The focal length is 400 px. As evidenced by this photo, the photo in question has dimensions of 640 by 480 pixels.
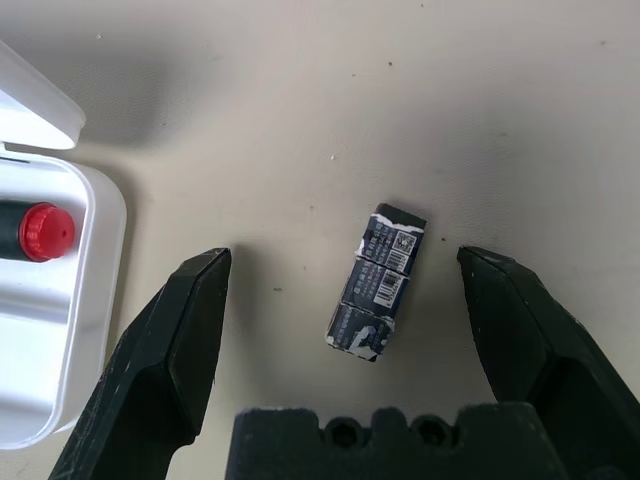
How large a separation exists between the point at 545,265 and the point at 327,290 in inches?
2.64

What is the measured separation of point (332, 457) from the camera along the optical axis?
56mm

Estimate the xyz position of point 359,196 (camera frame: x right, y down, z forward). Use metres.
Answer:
(0.015, -0.014, 0.126)

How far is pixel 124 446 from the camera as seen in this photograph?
6.8 centimetres

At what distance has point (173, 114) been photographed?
133mm

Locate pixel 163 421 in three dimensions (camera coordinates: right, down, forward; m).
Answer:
(-0.031, 0.038, 0.082)

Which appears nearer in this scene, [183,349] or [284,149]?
[183,349]

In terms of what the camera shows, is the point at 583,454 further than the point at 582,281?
No

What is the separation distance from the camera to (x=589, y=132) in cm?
12.0

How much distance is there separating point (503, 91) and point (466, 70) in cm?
1.3

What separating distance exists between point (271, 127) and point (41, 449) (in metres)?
0.129

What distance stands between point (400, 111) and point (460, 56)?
0.083 ft

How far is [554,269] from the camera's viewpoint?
0.389 feet

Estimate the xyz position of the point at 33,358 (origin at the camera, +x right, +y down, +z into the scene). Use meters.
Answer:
(-0.091, 0.038, 0.127)

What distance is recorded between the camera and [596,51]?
0.392 feet

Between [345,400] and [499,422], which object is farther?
[345,400]

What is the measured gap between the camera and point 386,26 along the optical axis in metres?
0.128

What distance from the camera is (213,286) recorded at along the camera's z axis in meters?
0.105

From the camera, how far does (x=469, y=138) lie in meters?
0.123

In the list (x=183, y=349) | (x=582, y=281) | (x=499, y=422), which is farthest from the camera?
(x=582, y=281)

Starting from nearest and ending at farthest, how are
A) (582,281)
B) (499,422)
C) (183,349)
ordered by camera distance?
(499,422)
(183,349)
(582,281)

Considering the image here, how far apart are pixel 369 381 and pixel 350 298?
2.9cm

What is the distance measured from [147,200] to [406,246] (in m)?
0.086
